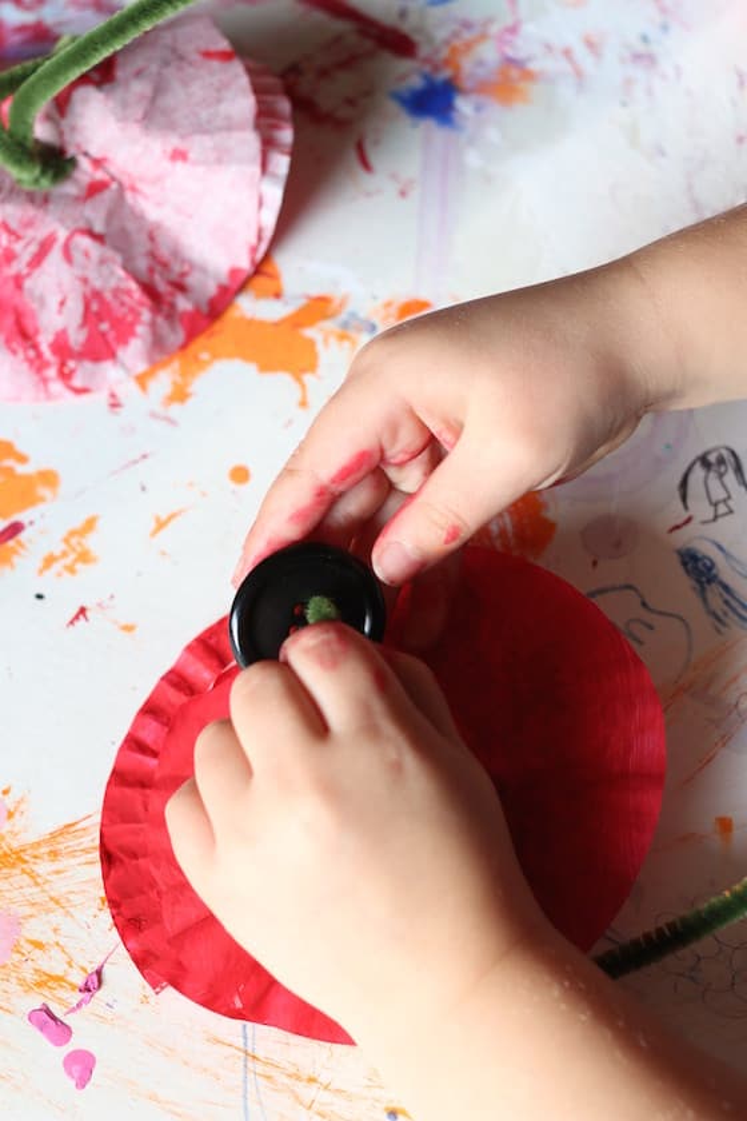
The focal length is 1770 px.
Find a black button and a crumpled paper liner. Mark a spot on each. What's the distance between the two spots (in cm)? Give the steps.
Black button: pixel (294, 594), depth ≈ 36.3 cm
Crumpled paper liner: pixel (502, 709), depth ≈ 37.7 cm
Gap in the image plane ≈ 5.0 cm
Depth gap = 37.7 − 36.3 = 1.4 cm
Distance = √(gap in the image plane² + depth gap²) = √(5.0² + 1.4²) = 5.2 cm
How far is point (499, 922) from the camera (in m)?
0.329
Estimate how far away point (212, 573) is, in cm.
40.7
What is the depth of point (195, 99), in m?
0.434
